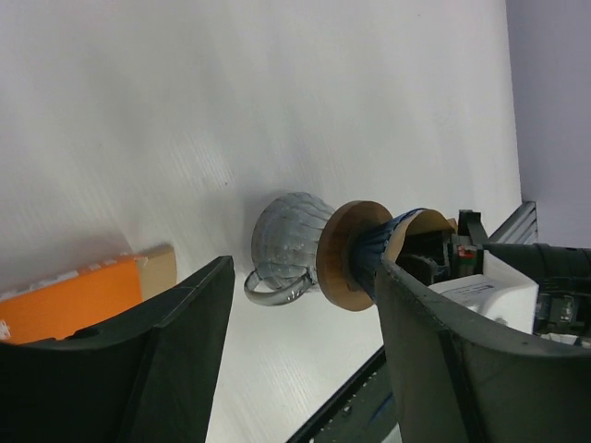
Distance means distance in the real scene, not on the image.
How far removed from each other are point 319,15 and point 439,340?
40.5 cm

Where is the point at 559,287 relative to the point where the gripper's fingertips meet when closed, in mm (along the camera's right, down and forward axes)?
(151, 19, 60)

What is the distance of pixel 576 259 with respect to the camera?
21.7 centimetres

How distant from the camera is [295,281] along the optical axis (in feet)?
1.02

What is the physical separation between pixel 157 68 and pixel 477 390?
32.0 centimetres

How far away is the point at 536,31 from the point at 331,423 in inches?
30.59

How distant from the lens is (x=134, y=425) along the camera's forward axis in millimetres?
70

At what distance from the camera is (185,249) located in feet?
1.08

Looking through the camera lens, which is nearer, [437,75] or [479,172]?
[437,75]

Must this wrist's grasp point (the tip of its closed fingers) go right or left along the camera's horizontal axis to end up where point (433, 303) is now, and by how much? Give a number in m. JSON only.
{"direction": "right", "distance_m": 0.035}

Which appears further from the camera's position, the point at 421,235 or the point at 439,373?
the point at 421,235

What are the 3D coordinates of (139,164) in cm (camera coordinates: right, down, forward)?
(-13.3, -4.7, 29.7)

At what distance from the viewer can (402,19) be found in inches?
18.82

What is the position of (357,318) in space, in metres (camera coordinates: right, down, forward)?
(0.079, 0.133, 0.493)

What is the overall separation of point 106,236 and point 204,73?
0.540 feet

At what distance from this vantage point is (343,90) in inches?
16.84

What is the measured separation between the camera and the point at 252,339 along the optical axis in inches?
15.23

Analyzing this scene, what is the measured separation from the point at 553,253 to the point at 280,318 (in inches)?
10.79

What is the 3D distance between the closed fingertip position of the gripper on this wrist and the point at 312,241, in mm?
174

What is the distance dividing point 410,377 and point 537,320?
16.2cm

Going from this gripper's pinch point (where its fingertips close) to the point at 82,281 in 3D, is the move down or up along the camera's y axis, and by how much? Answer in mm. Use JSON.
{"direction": "down", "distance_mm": 20}

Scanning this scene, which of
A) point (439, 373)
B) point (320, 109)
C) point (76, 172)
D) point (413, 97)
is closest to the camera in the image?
point (439, 373)

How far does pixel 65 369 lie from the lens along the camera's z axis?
0.156 feet

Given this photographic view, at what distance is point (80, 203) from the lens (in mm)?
273

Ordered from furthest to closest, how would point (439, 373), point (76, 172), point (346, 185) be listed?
point (346, 185)
point (76, 172)
point (439, 373)

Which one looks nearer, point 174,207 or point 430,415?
point 430,415

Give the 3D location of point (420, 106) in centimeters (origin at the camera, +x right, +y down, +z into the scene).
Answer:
(17.7, -16.9, 52.7)
